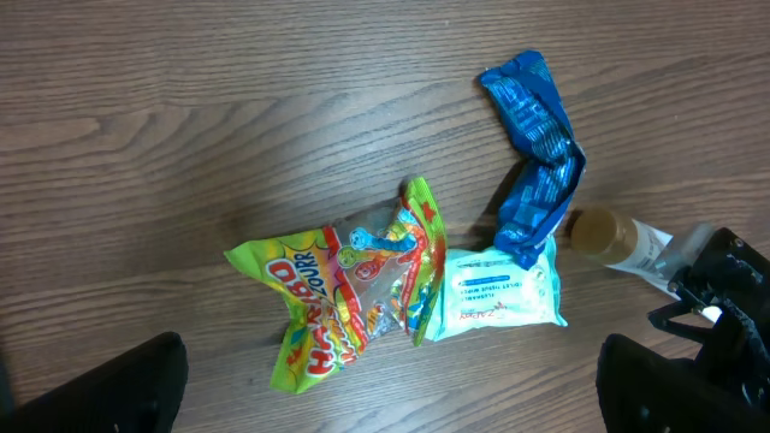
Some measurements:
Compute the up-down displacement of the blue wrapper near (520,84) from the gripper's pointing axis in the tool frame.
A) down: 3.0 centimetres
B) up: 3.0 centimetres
B
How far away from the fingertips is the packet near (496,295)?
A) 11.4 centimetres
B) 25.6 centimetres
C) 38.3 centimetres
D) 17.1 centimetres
B
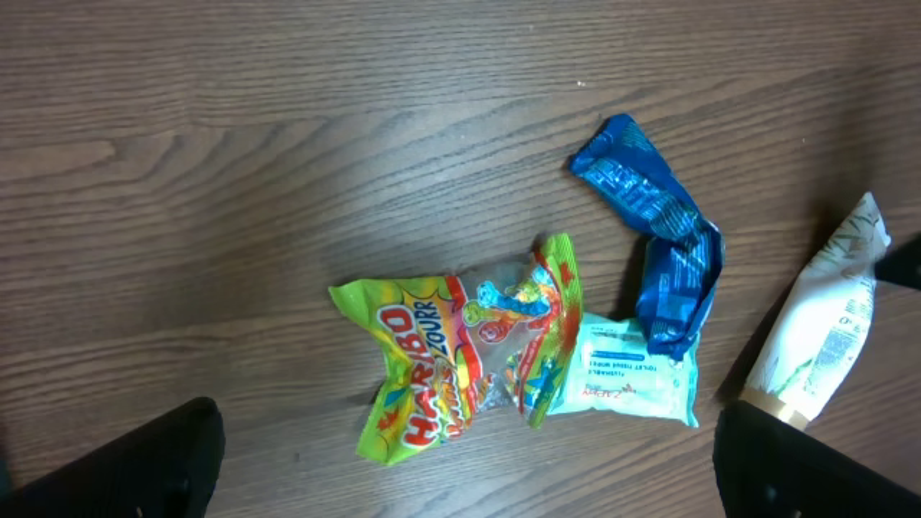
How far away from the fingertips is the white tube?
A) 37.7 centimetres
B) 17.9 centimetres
A
